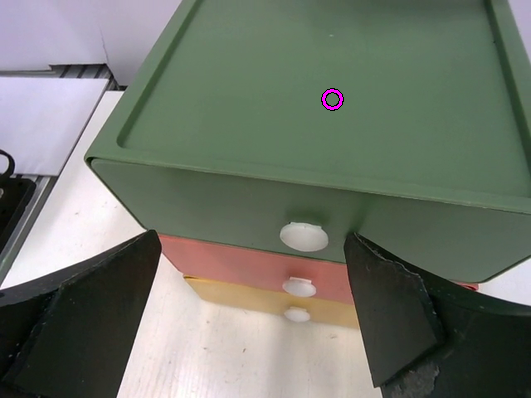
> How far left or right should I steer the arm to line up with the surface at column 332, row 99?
right: 3.5 centimeters
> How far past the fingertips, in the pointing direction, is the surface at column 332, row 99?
4.4 centimeters
